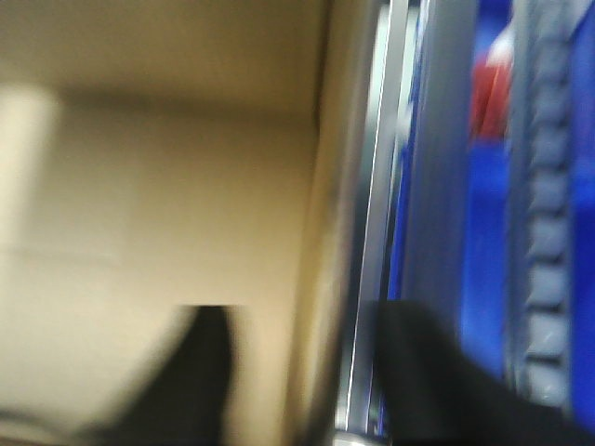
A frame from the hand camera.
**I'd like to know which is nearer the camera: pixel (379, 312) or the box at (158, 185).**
Pixel (379, 312)

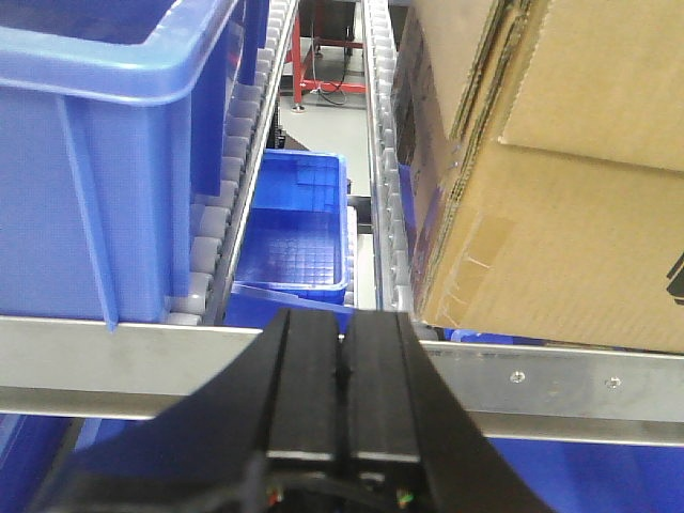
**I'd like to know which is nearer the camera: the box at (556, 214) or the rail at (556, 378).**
The box

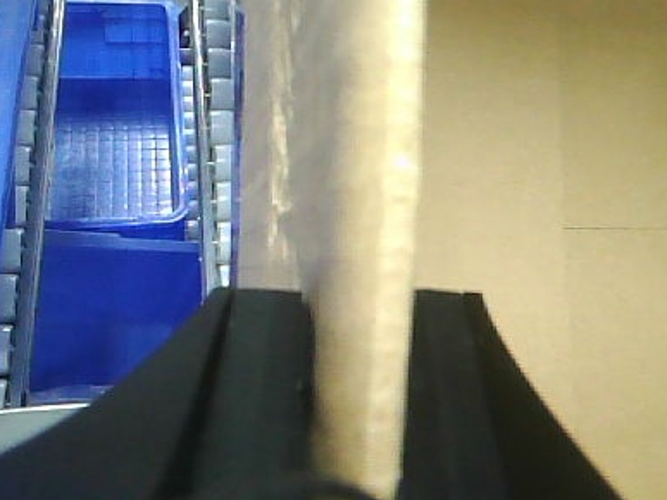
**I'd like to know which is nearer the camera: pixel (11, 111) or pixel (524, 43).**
Pixel (524, 43)

